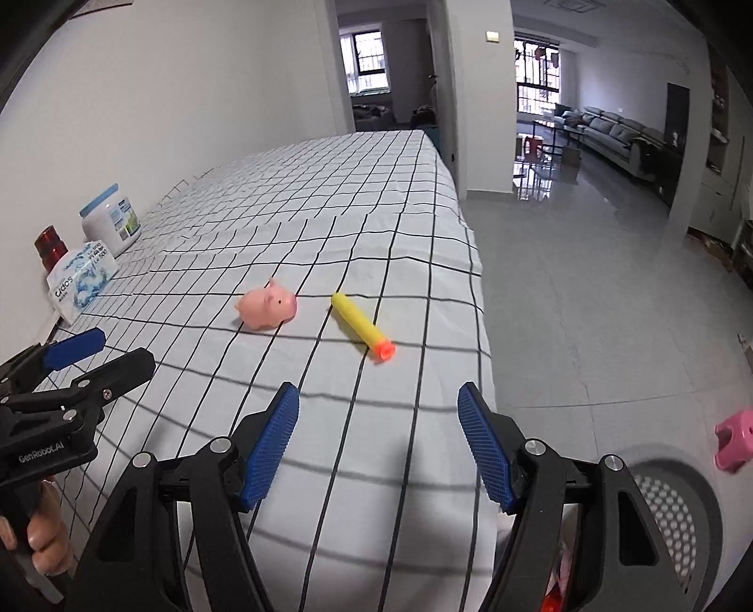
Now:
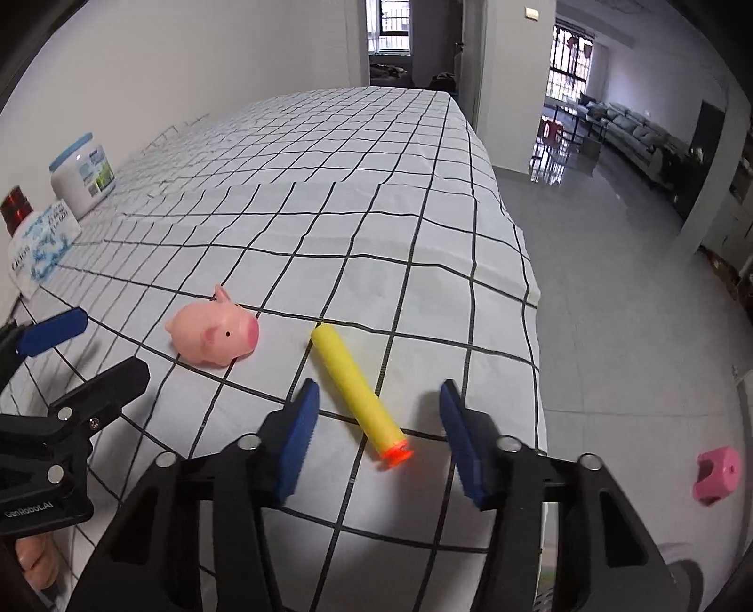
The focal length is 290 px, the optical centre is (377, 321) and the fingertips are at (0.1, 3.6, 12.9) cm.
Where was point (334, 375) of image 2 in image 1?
[347, 318]
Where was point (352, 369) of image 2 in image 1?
[359, 311]
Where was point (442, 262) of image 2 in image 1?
[410, 255]
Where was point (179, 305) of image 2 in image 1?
[235, 300]
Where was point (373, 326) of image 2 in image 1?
[368, 294]
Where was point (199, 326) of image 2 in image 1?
[261, 297]
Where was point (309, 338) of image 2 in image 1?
[330, 304]
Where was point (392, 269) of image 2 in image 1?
[377, 264]
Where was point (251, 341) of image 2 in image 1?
[293, 308]
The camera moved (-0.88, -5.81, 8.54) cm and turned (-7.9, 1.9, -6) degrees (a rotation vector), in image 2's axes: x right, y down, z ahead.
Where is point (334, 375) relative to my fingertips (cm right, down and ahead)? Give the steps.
Match in image 1: (347, 318)
Lens distortion: small
Corrected for the turn = (347, 318) rotated by (7.9, -1.9, 6) degrees = (339, 274)
Parallax in y = 274 - 375 = -101 px
Pixels from centre = 274 - 321 = -47 px
Depth = (focal length × move down - pixels from centre × move ahead) / parallax = (290 × (-5.81) - (-47) × 8.54) / (-101) = (-1684.9 - (-401.38)) / (-101) = -1283.52 / (-101) = 12.7 cm
Right of the camera = (x - centre x) × depth / focal length = (334 - 377) × 12.7 / 290 = -1.9 cm
Down from the camera = (y - centre y) × depth / focal length = (375 - 321) × 12.7 / 290 = 2.4 cm
Offset = (right, down, depth) - fingertips = (-1.9, 2.4, 12.7) - (0.1, 3.6, 12.9) = (-2.0, -1.2, -0.2) cm
Is that point where the fingertips would close? maybe
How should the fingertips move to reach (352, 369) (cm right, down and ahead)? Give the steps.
Match in image 1: (359, 311)
Lens distortion: small
Corrected for the turn = (359, 311) rotated by (7.9, -1.9, 6) degrees = (352, 268)
Parallax in y = 268 - 369 = -101 px
Pixels from centre = 268 - 321 = -53 px
Depth = (focal length × move down - pixels from centre × move ahead) / parallax = (290 × (-5.81) - (-53) × 8.54) / (-101) = (-1684.9 - (-452.62)) / (-101) = -1232.28 / (-101) = 12.2 cm
Right of the camera = (x - centre x) × depth / focal length = (352 - 377) × 12.2 / 290 = -1.1 cm
Down from the camera = (y - centre y) × depth / focal length = (369 - 321) × 12.2 / 290 = 2.0 cm
Offset = (right, down, depth) - fingertips = (-1.1, 2.0, 12.2) - (0.1, 3.6, 12.9) = (-1.2, -1.6, -0.7) cm
Is that point where the fingertips would close? maybe
